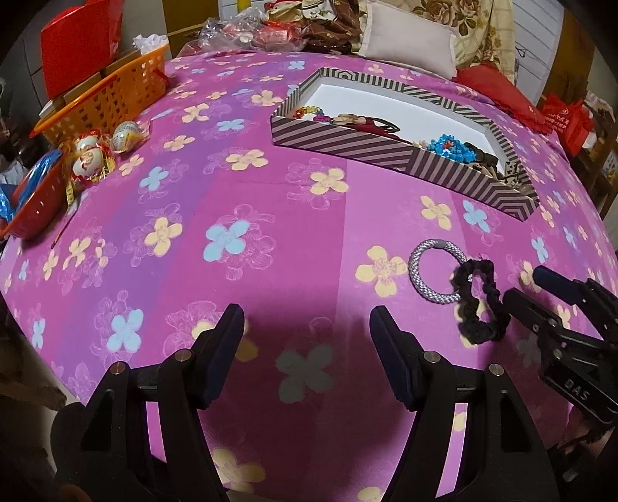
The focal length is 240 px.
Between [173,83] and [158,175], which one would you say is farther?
[173,83]

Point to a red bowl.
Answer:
[37,204]

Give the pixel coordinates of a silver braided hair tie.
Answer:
[436, 271]

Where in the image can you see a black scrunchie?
[481, 304]

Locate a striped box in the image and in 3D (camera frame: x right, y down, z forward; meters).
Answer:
(340, 140), at (0.034, -0.111, 0.216)

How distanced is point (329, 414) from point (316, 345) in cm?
4.5

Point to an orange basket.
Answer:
(108,98)

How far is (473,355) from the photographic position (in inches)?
5.21

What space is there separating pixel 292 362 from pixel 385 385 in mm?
61

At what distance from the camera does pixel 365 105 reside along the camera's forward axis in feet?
1.006

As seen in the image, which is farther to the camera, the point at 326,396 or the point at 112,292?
the point at 112,292

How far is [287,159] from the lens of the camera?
0.762 feet

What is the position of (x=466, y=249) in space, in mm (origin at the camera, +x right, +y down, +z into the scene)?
(145, -3, 180)

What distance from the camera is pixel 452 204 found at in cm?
20.8

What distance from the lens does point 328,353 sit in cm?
13.8

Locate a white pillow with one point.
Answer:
(409,37)

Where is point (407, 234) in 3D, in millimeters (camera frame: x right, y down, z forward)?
(85, -15, 186)

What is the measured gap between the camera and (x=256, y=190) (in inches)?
8.17

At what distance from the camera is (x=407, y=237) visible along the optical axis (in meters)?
0.185

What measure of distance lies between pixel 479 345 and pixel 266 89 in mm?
462

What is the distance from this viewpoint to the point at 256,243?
7.03 inches

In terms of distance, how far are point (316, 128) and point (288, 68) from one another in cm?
36.3

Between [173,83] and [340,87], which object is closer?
[340,87]
